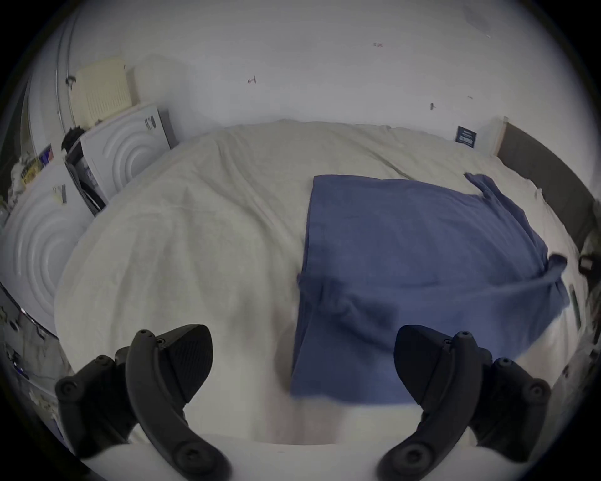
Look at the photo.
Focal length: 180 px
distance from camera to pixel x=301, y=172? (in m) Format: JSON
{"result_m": 0.350}
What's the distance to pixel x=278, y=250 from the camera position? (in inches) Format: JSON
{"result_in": 8.7}
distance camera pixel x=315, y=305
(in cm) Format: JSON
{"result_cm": 17.4}
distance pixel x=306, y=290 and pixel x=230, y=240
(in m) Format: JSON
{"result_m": 0.128}
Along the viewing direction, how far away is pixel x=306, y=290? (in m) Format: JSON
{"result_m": 0.185}
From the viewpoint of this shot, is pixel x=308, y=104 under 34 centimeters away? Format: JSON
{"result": false}
